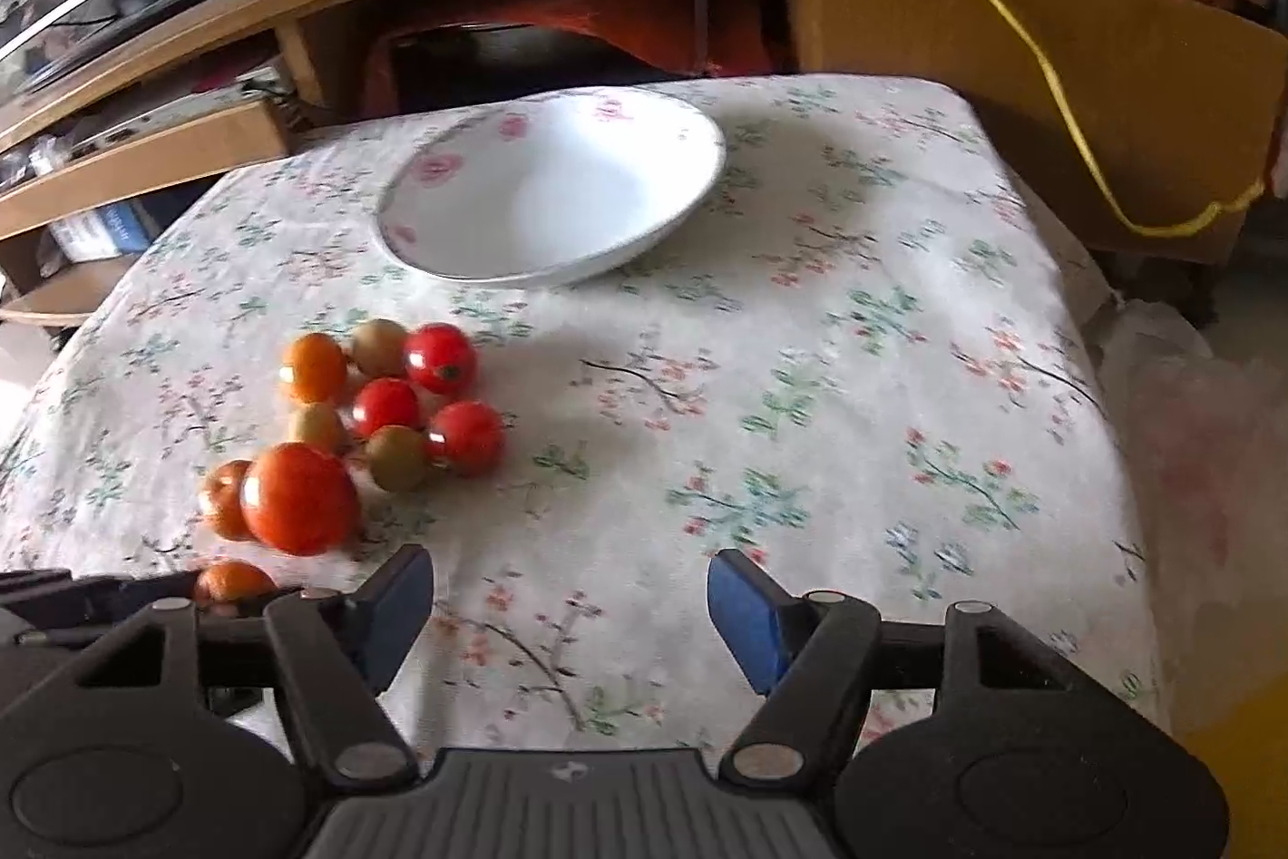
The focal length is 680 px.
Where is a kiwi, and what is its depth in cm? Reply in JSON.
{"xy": [393, 452], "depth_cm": 24.5}
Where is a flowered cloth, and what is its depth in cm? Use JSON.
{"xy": [842, 377], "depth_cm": 24.4}
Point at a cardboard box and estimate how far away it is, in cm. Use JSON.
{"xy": [922, 22], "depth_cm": 35.4}
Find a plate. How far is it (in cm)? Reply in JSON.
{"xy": [550, 190], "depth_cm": 36.5}
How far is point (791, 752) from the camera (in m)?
0.058
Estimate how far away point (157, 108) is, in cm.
52.9
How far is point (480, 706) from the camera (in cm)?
19.4
